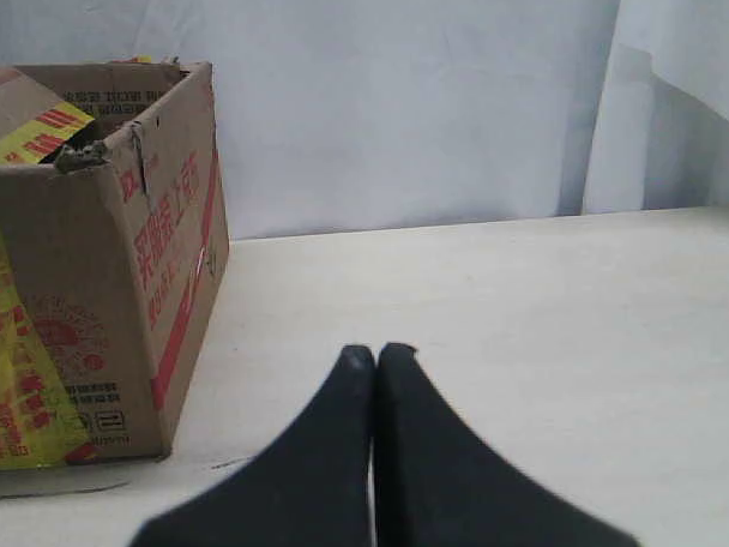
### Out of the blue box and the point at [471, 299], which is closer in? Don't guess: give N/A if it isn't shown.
N/A

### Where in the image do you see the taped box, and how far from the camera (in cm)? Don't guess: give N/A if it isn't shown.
[92, 251], 28.7 cm

